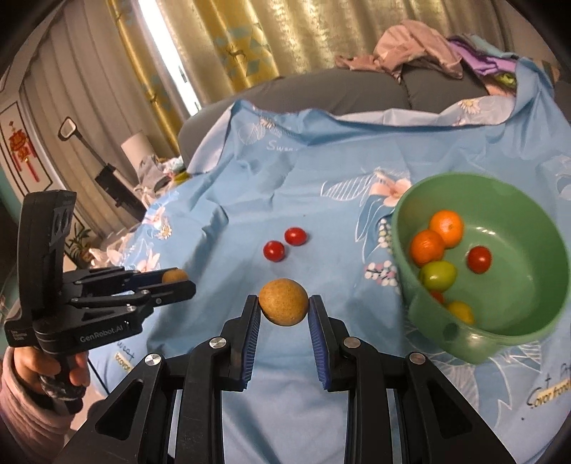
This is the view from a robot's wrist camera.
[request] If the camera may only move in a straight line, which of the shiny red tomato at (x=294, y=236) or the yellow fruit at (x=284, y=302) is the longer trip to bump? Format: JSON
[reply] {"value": "the shiny red tomato"}
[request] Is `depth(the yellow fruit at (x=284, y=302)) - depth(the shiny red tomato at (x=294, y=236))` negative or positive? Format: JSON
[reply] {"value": "negative"}
